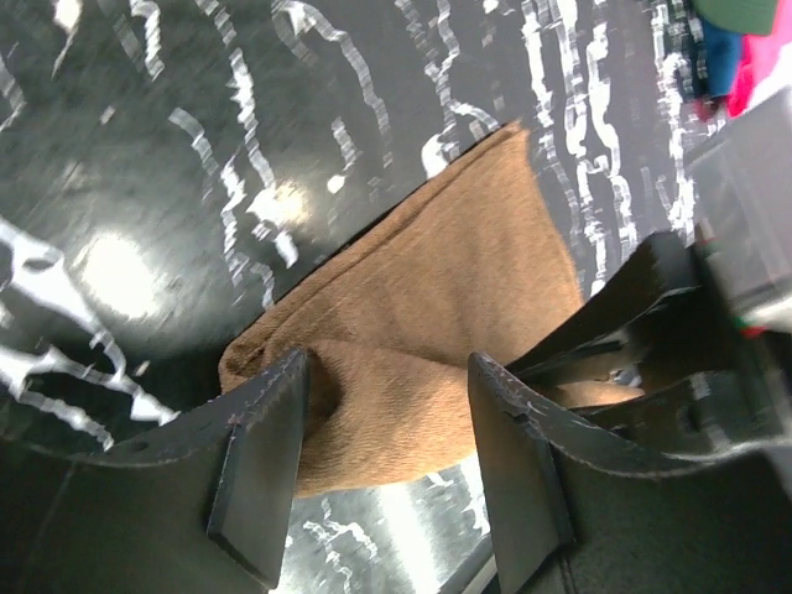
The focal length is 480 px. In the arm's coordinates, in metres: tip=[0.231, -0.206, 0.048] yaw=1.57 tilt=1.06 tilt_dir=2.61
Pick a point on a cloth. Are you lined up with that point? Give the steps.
Cloth: pixel (465, 271)
Spot straight below the gripper: (344, 356)
Offset right in the picture ~ 0.082 m
Offset up in the picture ~ 0.034 m
Picture right, in the arm's axes = (cos(yaw), sin(yaw)) = (cos(1.57), sin(1.57)) = (0.001, 1.000)
Picture up, in the arm's axes = (-sin(yaw), cos(yaw)) = (-1.000, 0.001)
Move = offset right * picture right + offset up * picture up = 0.082 * (0.001, 1.000) + 0.034 * (-1.000, 0.001) = (-0.034, 0.082) m
New position = tip + move = (0.231, -0.206) + (-0.034, 0.082) = (0.197, -0.124) m
Distance to move = sqrt((-0.034)**2 + 0.082**2) = 0.089 m
Lined up (within 0.02 m)? 0.089 >= 0.02, so no
